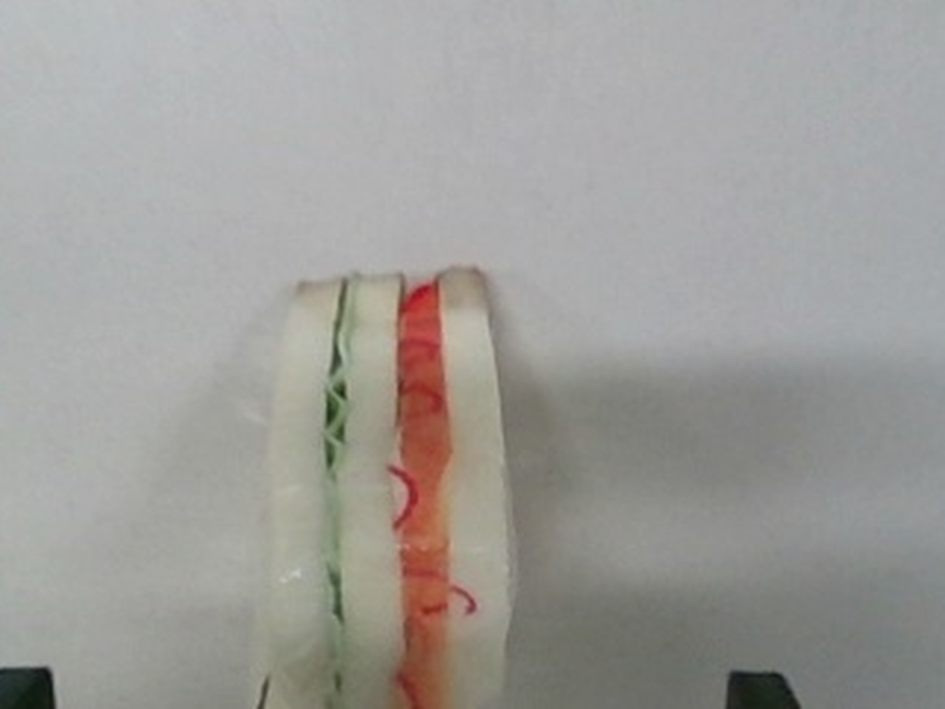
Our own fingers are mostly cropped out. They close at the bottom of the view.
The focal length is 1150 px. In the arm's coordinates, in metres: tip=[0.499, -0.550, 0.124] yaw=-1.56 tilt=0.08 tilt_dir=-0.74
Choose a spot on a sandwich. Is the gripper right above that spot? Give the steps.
Sandwich: pixel (387, 633)
Spot straight below the gripper: (405, 548)
Offset right in the image ≈ -0.004 m
Offset up in the image ≈ -0.015 m
Image right, in the arm's axes = (cos(yaw), sin(yaw)) = (cos(-1.56), sin(-1.56)) = (0.011, -1.000)
Image up, in the arm's axes = (-sin(yaw), cos(yaw)) = (1.000, 0.011)
Move = offset right * image right + offset up * image up = -0.004 * (0.011, -1.000) + (-0.015) * (1.000, 0.011) = (-0.015, 0.004) m
New position = tip + move = (0.499, -0.550) + (-0.015, 0.004) = (0.484, -0.546) m
Length of the move = sqrt((-0.015)^2 + 0.004^2) = 0.016 m
Lined up (within 0.02 m)? 0.016 < 0.02, so yes
